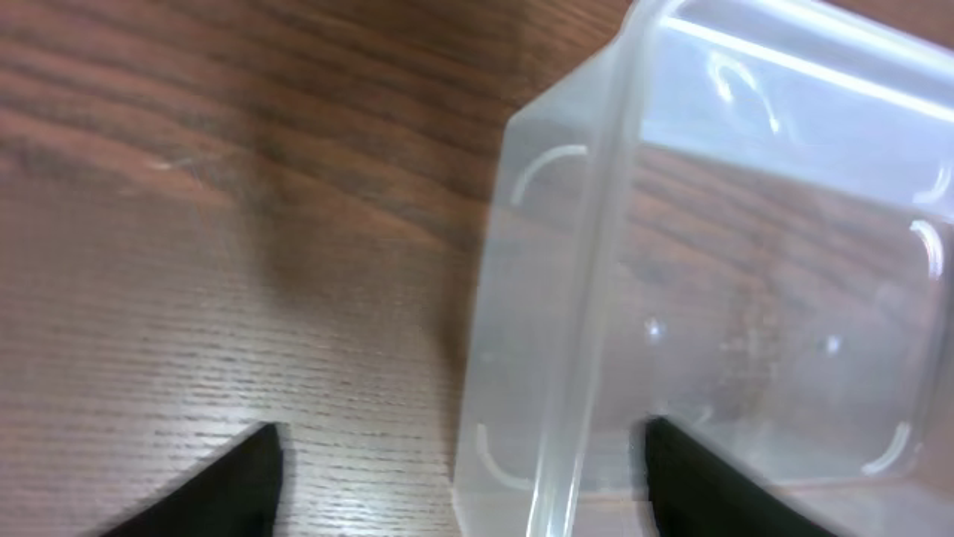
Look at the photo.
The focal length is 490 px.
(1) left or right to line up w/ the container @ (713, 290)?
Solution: Right
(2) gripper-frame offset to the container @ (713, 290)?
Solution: 0.112 m right, then 0.039 m down, then 0.134 m forward
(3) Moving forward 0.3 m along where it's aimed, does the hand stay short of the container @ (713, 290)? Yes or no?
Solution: No
